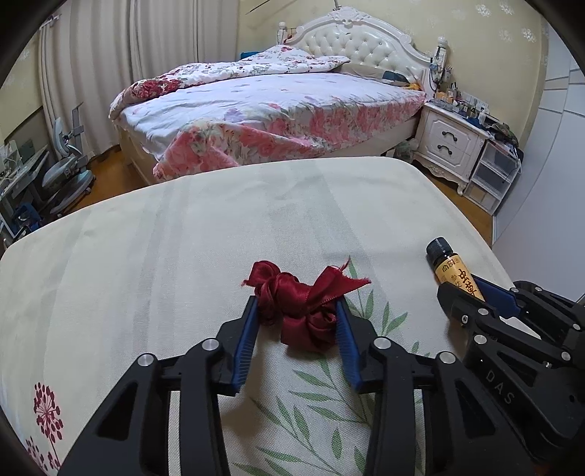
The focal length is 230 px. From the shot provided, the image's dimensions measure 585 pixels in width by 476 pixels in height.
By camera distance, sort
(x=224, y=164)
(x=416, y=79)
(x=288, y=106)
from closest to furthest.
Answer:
1. (x=224, y=164)
2. (x=288, y=106)
3. (x=416, y=79)

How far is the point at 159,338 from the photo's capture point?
113 mm

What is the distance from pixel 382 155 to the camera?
1.144 metres

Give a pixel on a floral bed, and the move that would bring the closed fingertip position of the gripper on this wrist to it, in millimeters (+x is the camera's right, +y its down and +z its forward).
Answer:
(271, 109), offset (-59, -360, 333)

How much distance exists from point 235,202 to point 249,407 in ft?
0.537

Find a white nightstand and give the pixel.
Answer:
[450, 142]

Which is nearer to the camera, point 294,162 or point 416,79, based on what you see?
point 294,162

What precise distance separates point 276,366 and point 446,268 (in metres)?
0.132

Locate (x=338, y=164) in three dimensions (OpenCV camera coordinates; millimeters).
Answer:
(49, -95, 246)

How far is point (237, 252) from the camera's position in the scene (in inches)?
6.30

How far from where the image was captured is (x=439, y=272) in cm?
14.1

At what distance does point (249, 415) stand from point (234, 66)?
4.775 feet

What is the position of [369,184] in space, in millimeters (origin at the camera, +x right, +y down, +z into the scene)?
(78, -65, 222)

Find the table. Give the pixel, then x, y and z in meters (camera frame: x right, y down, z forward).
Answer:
(219, 226), at (-0.062, -0.016, 0.177)

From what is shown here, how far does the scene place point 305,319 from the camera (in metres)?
0.108

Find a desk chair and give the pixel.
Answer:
(66, 171)

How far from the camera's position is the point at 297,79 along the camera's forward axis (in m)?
0.870

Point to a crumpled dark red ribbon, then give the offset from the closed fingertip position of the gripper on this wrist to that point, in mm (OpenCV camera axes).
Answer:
(300,304), offset (2, -6, -23)

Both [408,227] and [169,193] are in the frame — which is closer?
[408,227]

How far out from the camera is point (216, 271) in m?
0.148

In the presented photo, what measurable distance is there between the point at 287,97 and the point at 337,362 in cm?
65.9

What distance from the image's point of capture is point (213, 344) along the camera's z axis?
7.6cm
